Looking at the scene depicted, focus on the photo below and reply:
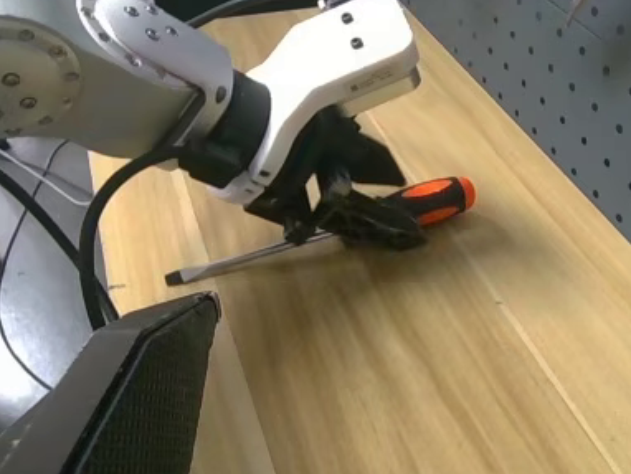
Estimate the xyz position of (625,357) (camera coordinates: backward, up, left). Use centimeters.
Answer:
(-30.2, -5.9, -15.2)

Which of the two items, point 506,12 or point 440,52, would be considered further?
point 440,52

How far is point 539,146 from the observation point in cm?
42.9

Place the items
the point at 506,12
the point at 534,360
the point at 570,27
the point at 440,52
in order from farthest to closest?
the point at 440,52
the point at 506,12
the point at 570,27
the point at 534,360

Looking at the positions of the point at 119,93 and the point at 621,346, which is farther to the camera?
the point at 621,346

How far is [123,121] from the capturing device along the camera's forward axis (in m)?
0.273

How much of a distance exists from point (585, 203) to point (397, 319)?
14.9 centimetres

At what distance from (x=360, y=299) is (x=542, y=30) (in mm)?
209

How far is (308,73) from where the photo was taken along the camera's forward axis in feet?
0.956

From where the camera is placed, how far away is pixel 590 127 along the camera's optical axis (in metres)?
0.371

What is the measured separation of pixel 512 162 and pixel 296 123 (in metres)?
0.187

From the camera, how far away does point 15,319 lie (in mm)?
1178

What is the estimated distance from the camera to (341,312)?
0.336 meters

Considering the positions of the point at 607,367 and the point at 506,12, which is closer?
the point at 607,367

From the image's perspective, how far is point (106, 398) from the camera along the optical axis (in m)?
0.072

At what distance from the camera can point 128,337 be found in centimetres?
8.3

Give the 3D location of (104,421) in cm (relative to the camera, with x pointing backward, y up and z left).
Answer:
(-6.9, -1.9, 2.2)

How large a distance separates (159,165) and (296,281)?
0.097 metres

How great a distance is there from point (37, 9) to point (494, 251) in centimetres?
25.1

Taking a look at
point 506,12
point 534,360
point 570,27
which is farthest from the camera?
point 506,12

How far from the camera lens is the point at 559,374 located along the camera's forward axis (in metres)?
0.299

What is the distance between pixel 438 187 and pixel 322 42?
0.384 ft

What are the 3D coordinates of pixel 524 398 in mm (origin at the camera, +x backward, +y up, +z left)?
(-291, -75, -97)
